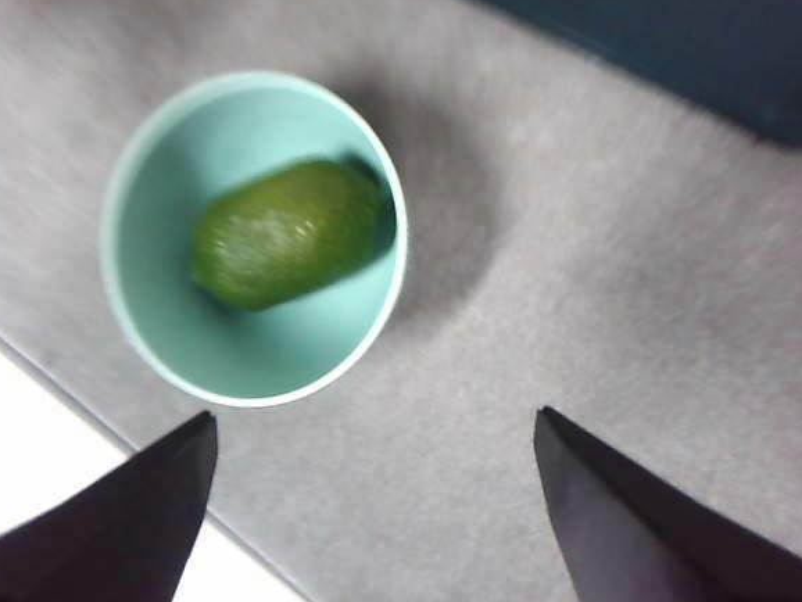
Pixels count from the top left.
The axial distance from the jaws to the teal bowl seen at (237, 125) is 15 cm.
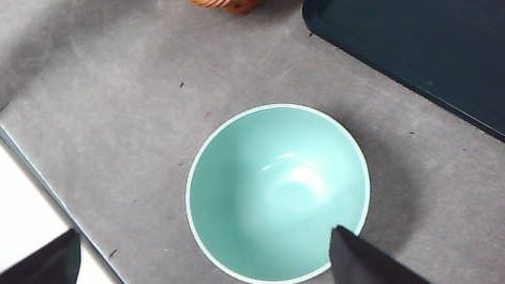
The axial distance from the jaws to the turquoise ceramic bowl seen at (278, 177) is 22 cm.
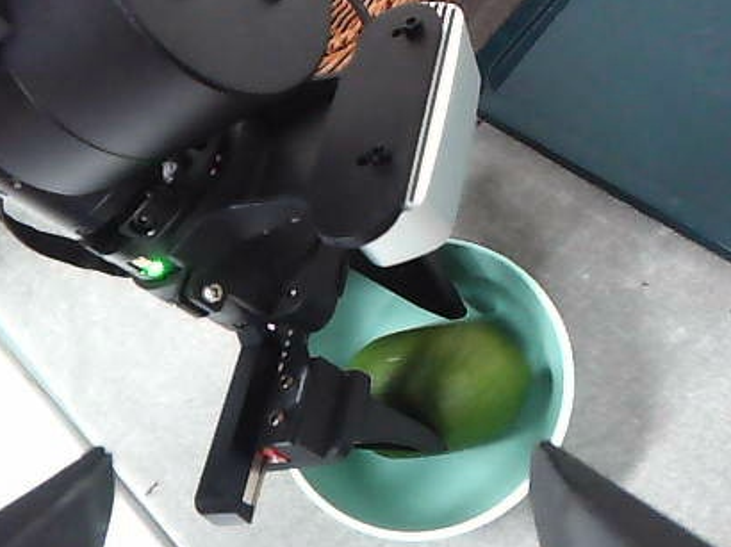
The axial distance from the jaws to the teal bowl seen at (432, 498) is 17 cm.
